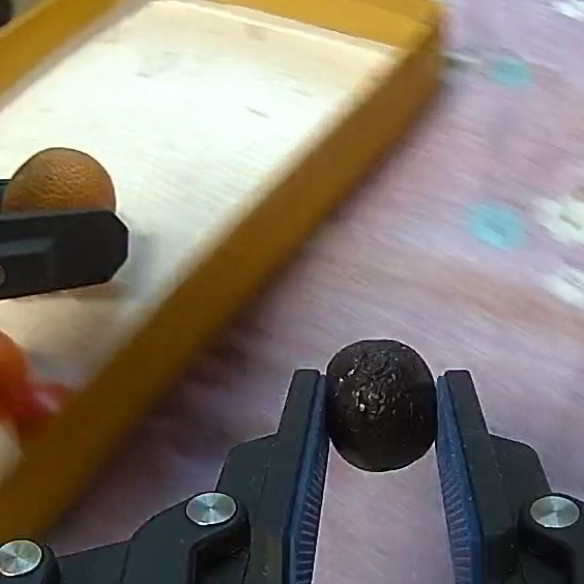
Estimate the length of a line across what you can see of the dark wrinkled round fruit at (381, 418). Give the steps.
Actual span ≈ 2.5 cm
Opposite edges: (381, 340), (381, 472)
Span in the image = 472 - 340 = 132 px
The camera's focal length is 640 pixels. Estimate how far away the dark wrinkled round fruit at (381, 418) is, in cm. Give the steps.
Distance from the camera = focal length · actual span / span in the image = 640 · 2.5 / 132 = 12.1 cm
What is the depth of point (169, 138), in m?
0.294
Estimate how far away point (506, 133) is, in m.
0.270
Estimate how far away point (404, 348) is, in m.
0.121
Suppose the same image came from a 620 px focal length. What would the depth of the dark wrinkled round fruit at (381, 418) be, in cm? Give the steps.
Distance from the camera = focal length · actual span / span in the image = 620 · 2.5 / 132 = 11.7 cm
